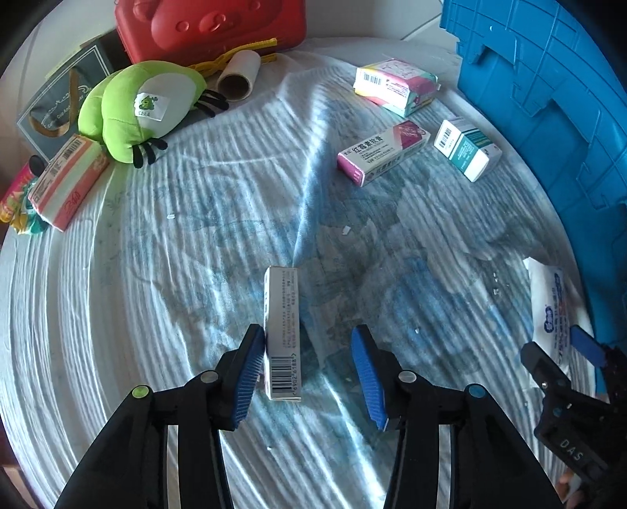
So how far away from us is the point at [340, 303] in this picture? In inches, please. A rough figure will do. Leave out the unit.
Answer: 4
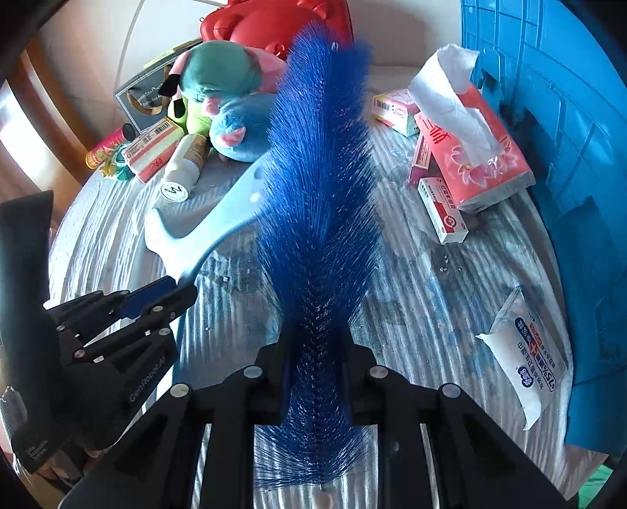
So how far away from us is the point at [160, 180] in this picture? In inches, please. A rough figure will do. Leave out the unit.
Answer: 13
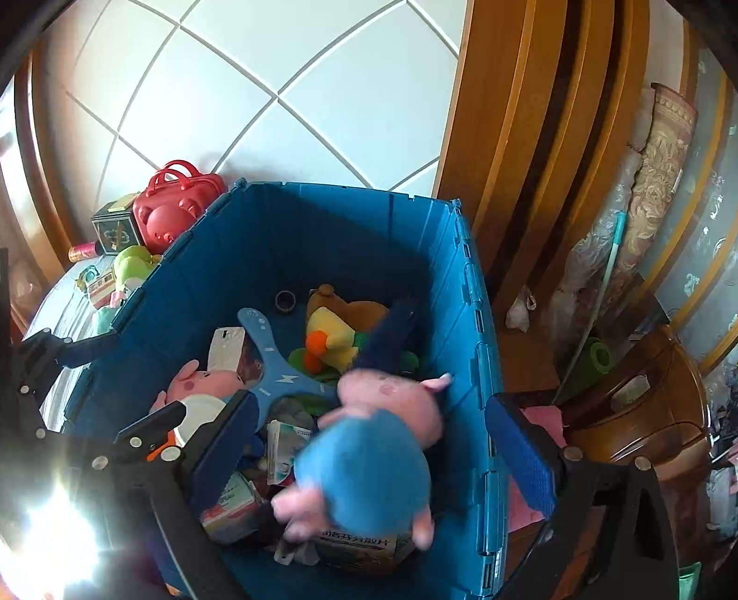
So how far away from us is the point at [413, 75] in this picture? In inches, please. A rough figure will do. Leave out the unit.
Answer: 21
